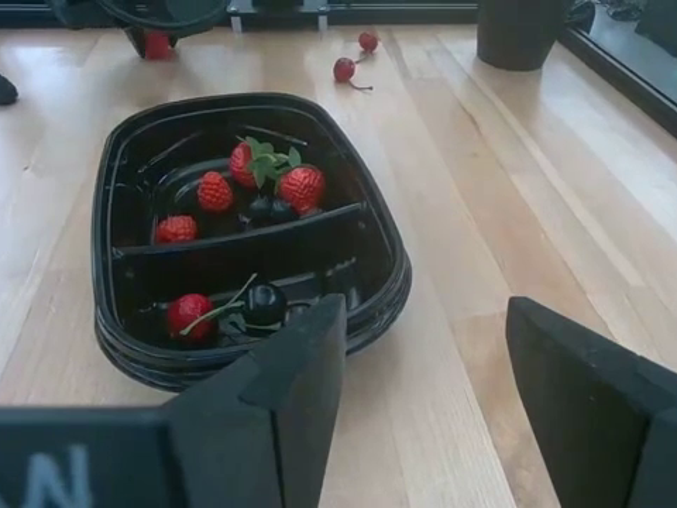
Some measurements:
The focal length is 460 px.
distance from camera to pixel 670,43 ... 2.589 meters
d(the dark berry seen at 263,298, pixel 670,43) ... 3.374 meters
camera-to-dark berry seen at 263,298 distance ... 0.243 meters
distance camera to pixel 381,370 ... 0.242 meters
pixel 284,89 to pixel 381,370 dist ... 0.340 meters
